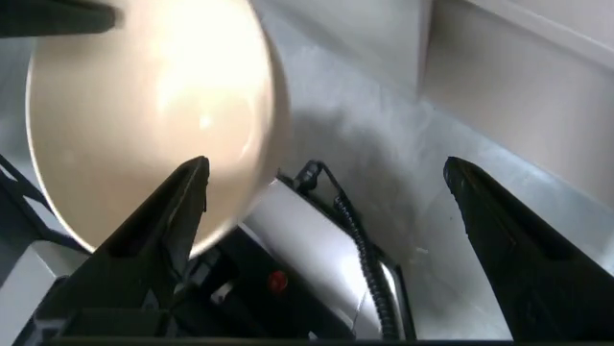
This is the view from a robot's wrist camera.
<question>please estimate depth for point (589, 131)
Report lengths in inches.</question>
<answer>15.0 in</answer>
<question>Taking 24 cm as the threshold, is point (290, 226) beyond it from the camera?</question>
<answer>Yes</answer>
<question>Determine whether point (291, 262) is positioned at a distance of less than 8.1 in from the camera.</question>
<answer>No</answer>
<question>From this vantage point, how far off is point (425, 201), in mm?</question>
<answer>618 mm</answer>
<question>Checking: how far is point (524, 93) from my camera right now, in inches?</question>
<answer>15.9 in</answer>
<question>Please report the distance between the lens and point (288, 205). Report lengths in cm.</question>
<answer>45.2 cm</answer>
